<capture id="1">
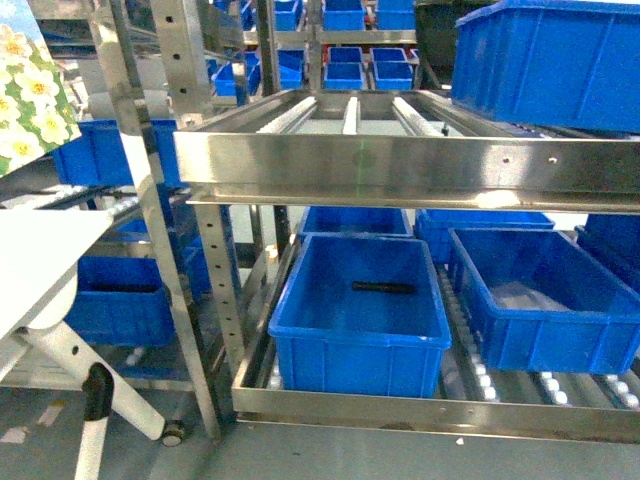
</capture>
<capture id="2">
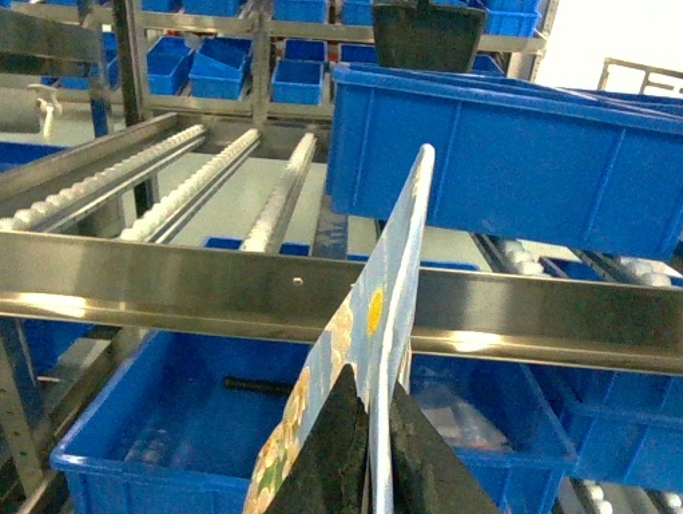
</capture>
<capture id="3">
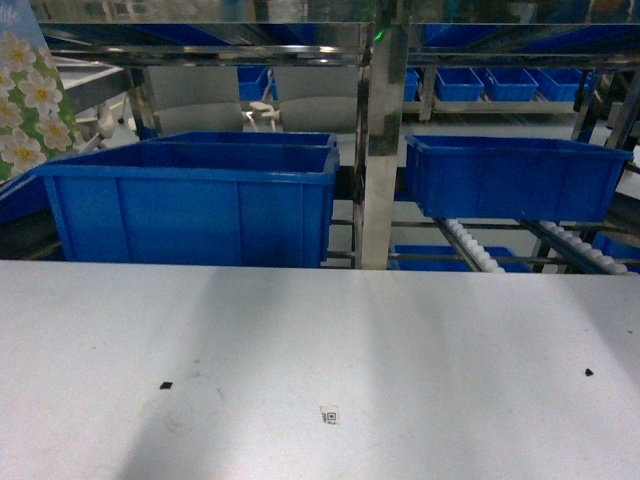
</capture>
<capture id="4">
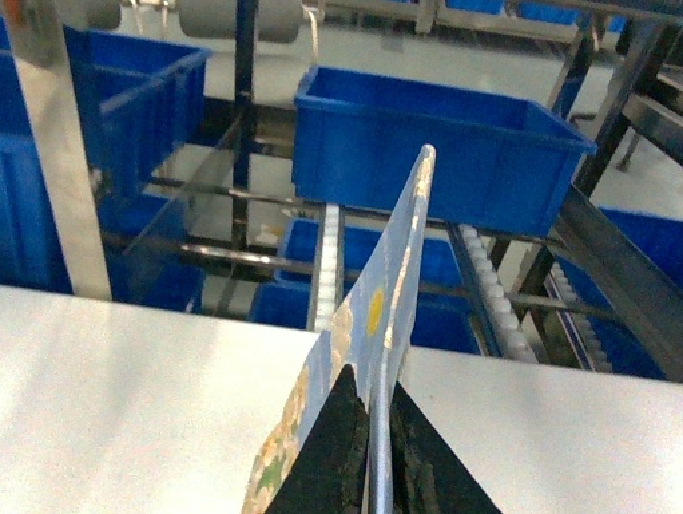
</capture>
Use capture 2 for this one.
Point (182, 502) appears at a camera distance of 76 cm.
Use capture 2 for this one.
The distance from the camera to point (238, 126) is 135 cm.
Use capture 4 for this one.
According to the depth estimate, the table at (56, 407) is 41 cm from the camera.
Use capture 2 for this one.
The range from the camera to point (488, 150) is 64 cm.
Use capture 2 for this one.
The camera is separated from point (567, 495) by 102 cm.
